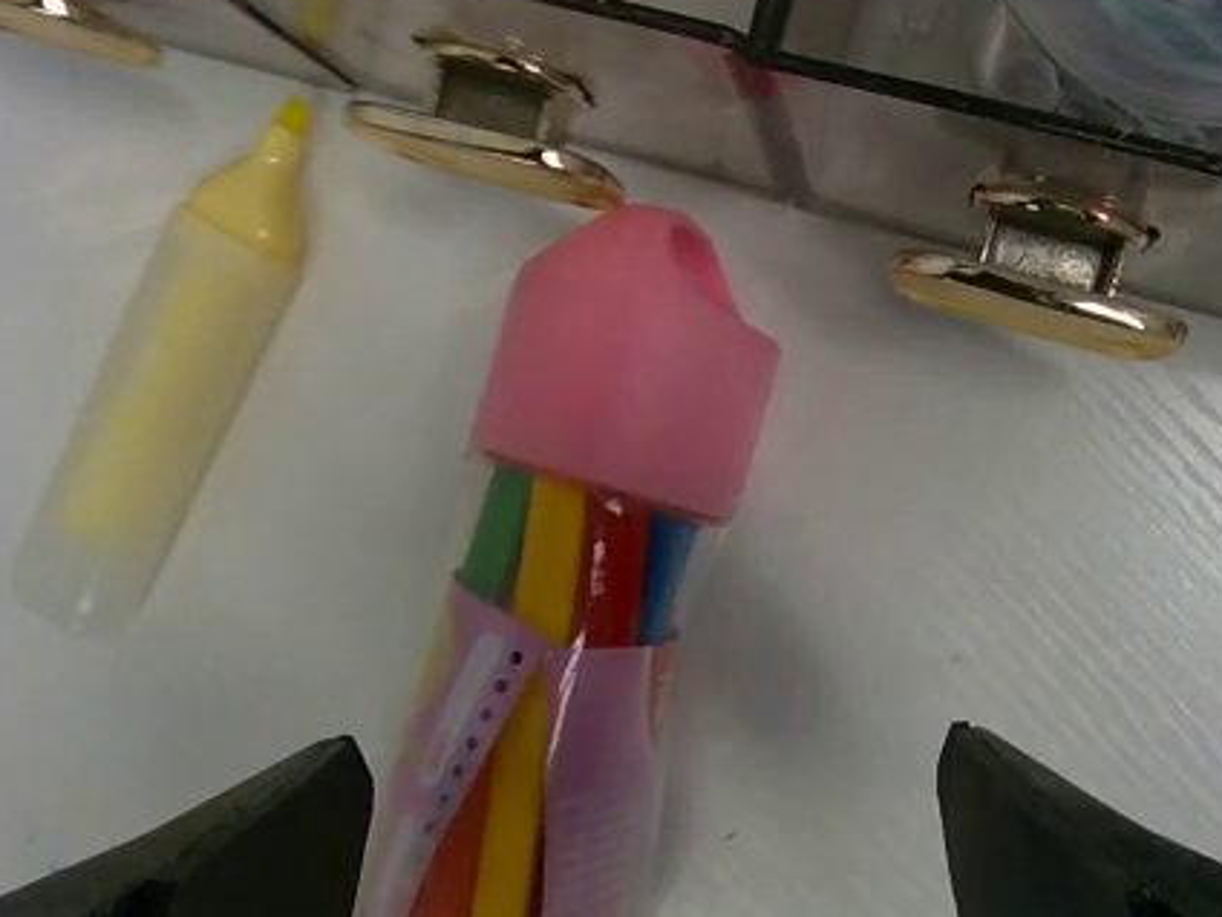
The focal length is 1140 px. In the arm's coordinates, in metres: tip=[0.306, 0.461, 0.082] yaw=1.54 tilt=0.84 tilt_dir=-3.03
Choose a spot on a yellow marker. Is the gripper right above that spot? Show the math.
Yellow marker: pixel (154, 431)
Spot straight below the gripper: (707, 710)
Gap right in the picture ~ -0.096 m
Gap up in the picture ~ 0.050 m
Picture right, in the arm's axes = (cos(yaw), sin(yaw)) = (cos(1.54), sin(1.54)) = (0.031, 1.000)
Picture up, in the arm's axes = (-sin(yaw), cos(yaw)) = (-1.000, 0.031)
Move = gap right * picture right + gap up * picture up = -0.096 * (0.031, 1.000) + 0.050 * (-1.000, 0.031) = (-0.053, -0.094) m
New position = tip + move = (0.306, 0.461) + (-0.053, -0.094) = (0.253, 0.367) m
Distance to move = sqrt((-0.053)**2 + (-0.094)**2) = 0.108 m
Lined up (within 0.02 m)? 0.108 >= 0.02, so no
